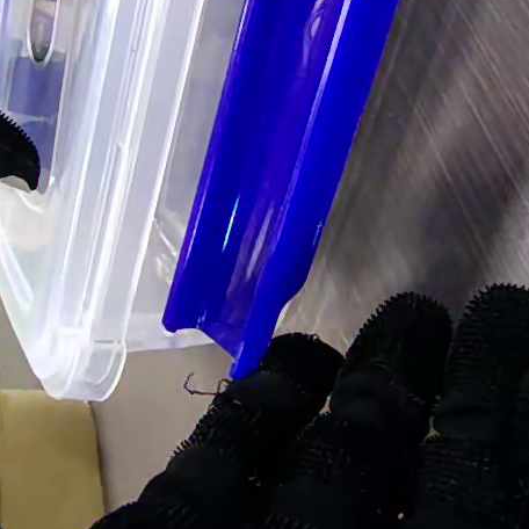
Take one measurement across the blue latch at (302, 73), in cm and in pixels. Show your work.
True size: about 2.8 cm
Edge pixels: (233, 53), (370, 94)
Size in pixels = sqrt((370 - 233)^2 + (94 - 53)^2) = 143 px
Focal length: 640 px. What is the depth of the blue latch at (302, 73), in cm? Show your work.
Depth = focal length * true size / size in pixels = 640 * 2.8 / 143 = 12.5 cm
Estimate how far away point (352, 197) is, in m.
0.165
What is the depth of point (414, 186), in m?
0.148
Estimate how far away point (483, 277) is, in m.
0.132
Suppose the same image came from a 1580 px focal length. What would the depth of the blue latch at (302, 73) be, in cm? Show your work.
Depth = focal length * true size / size in pixels = 1580 * 2.8 / 143 = 30.9 cm
